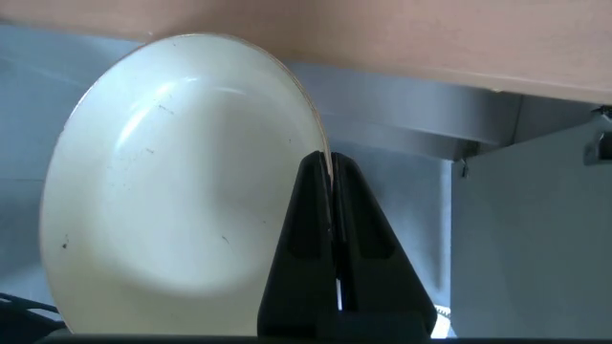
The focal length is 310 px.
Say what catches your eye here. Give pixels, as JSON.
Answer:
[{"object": "shallow bowl", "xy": [182, 182]}]

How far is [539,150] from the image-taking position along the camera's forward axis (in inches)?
14.15

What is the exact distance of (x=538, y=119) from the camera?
1.302 feet
